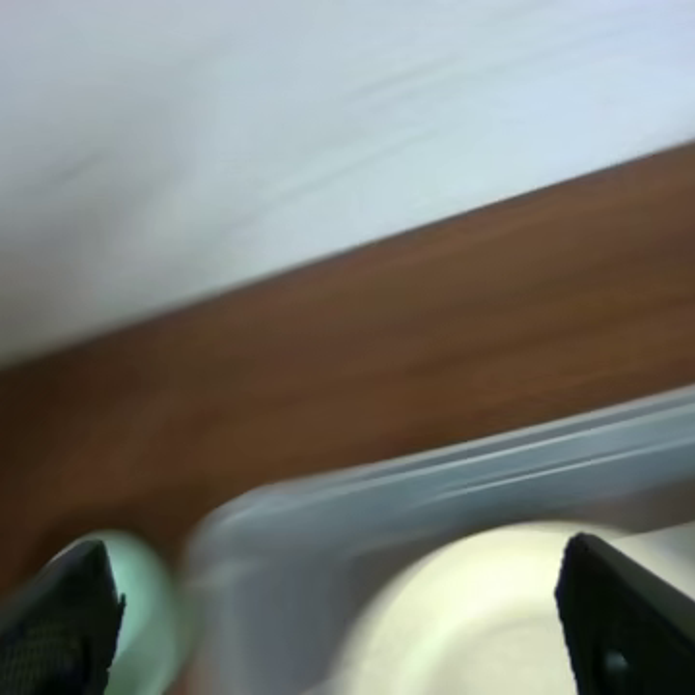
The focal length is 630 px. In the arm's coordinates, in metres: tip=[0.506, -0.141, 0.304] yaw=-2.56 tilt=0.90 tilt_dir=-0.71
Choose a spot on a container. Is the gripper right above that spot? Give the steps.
Container: at (634, 466)
Spot straight below the gripper: (512, 602)
Gap right in the picture ≈ 0.068 m
Gap up in the picture ≈ 0.062 m
Picture right, in the arm's axes = (cos(yaw), sin(yaw)) = (cos(-2.56), sin(-2.56)) = (-0.836, -0.549)
Picture up, in the arm's axes = (-sin(yaw), cos(yaw)) = (0.549, -0.836)
Move = gap right × picture right + gap up × picture up = 0.068 × (-0.836, -0.549) + 0.062 × (0.549, -0.836) = (-0.023, -0.089) m
Target = tip + move = (0.506, -0.141) + (-0.023, -0.089) = (0.483, -0.230) m
Length of the move = √((-0.023)² + (-0.089)²) = 0.092 m
Lined up (within 0.02 m)? 0.092 ≥ 0.02, so no
